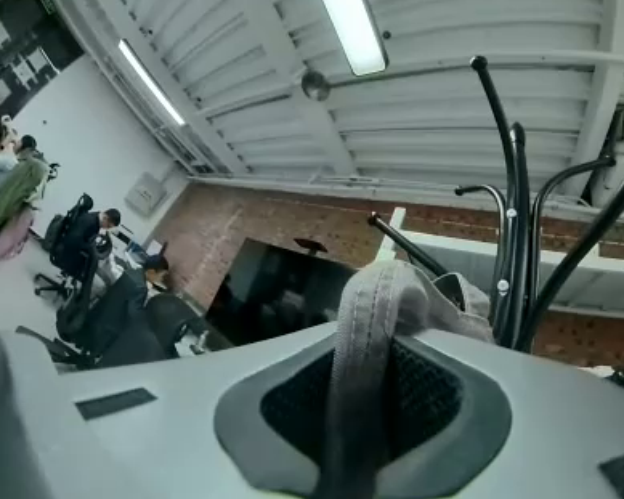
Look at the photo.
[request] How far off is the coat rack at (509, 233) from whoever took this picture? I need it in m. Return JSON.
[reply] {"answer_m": 0.22}
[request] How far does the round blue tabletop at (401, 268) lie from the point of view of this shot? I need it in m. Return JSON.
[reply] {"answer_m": null}
